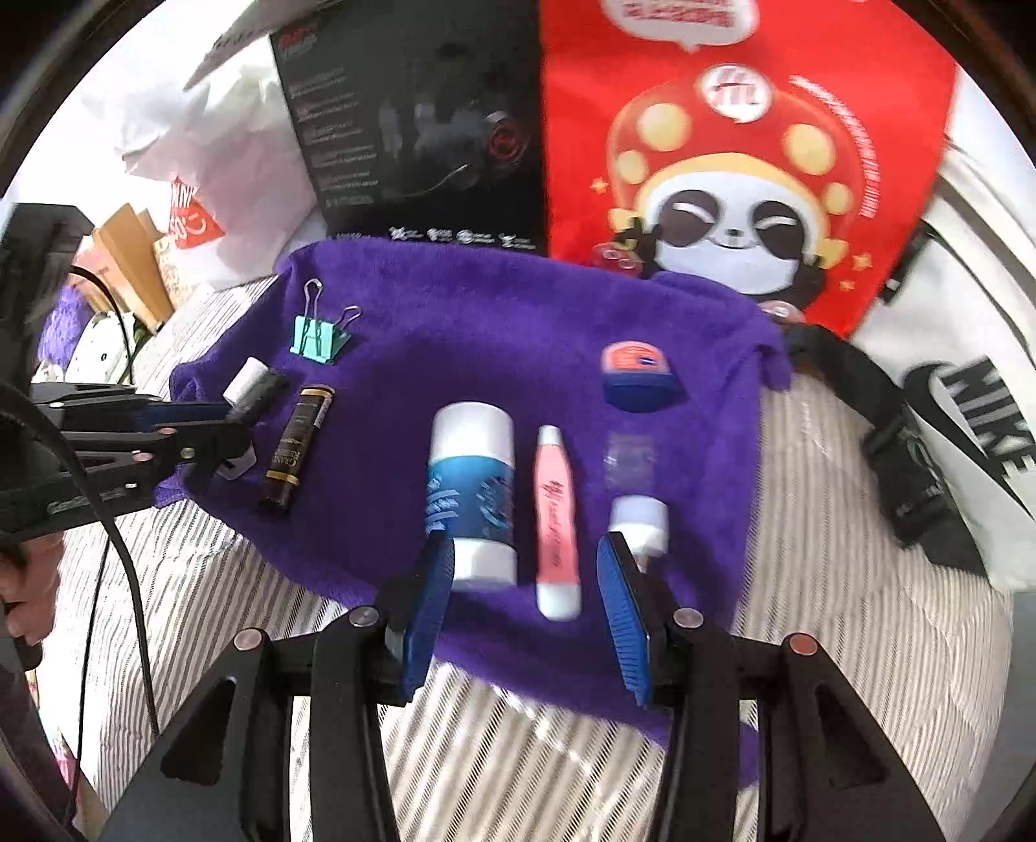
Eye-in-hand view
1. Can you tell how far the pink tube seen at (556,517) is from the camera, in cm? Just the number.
16.6
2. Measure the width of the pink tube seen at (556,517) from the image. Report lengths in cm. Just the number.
1.7
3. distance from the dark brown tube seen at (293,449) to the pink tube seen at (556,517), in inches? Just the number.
5.8
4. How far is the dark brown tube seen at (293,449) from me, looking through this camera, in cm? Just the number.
19.3
